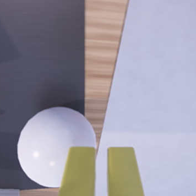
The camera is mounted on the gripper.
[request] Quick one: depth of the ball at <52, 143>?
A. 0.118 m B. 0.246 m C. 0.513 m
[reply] A.
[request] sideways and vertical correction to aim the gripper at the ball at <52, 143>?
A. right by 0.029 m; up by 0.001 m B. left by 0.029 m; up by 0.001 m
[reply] B.
